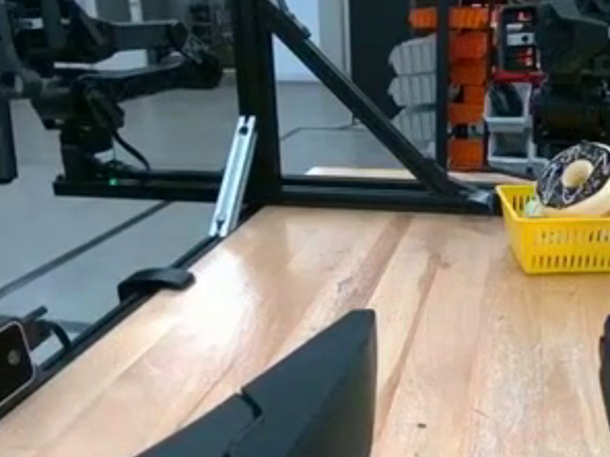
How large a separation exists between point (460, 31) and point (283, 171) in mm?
1923

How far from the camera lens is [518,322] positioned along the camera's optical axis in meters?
0.498

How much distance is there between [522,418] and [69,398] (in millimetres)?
285

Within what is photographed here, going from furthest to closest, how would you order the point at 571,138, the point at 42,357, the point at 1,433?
the point at 571,138 → the point at 42,357 → the point at 1,433

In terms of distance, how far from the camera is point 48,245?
3.231m

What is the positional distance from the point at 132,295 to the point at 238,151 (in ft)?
0.767

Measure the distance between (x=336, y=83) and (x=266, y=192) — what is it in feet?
0.518

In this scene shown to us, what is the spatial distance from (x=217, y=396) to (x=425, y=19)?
2.452 meters

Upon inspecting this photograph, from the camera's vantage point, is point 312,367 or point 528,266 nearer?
point 312,367

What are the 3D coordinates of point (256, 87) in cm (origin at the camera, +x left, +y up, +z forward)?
(5.1, 16.0, 77.1)

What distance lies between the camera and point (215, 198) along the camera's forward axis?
0.840 metres

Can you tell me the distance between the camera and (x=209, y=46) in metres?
0.989

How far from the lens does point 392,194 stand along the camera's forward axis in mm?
773

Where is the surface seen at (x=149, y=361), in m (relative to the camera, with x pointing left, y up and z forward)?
(0.105, -0.092, 0.490)

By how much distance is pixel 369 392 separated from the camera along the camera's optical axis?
9.7 centimetres

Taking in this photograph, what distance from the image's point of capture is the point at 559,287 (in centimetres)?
54.5

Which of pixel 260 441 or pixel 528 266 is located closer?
pixel 260 441

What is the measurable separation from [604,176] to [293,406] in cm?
53.7

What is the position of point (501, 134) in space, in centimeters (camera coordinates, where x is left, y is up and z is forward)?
(-71.5, 34.1, 233.9)

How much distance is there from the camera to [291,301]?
562 mm

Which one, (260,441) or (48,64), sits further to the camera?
(48,64)

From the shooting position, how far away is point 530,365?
436 mm

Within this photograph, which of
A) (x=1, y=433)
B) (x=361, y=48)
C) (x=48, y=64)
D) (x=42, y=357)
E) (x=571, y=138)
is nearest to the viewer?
(x=1, y=433)
